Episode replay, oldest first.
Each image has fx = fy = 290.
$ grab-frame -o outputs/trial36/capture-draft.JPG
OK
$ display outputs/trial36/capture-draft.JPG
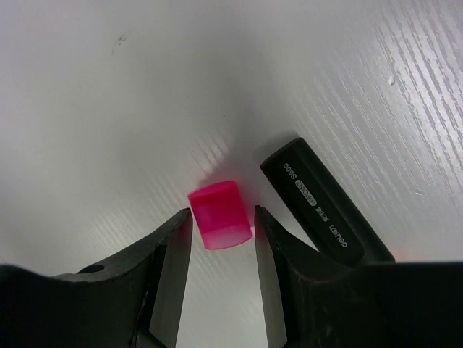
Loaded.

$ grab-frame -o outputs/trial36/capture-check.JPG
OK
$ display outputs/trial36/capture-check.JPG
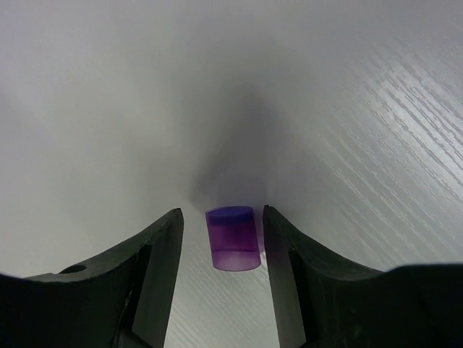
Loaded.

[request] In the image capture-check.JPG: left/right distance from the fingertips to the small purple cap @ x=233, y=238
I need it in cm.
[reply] 0.5 centimetres right.
